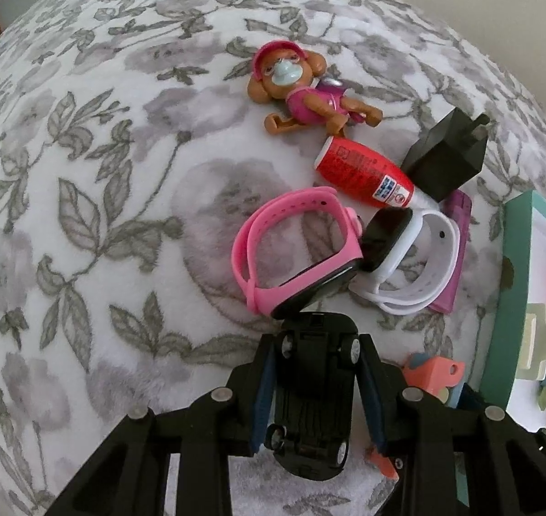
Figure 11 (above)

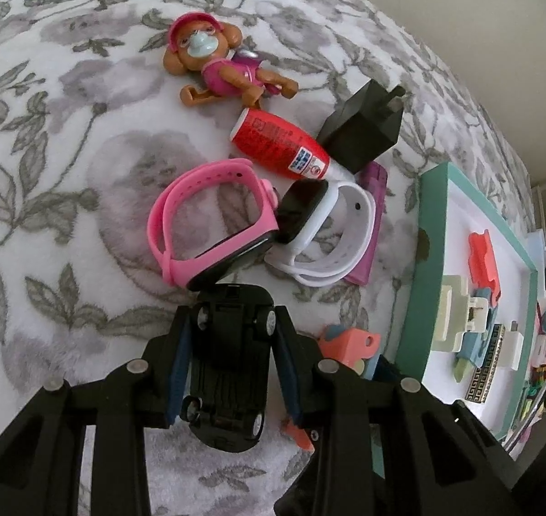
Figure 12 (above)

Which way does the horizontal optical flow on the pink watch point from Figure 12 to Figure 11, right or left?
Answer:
right
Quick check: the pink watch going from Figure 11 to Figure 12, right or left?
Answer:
left
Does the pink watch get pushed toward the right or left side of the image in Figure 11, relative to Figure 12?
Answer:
right
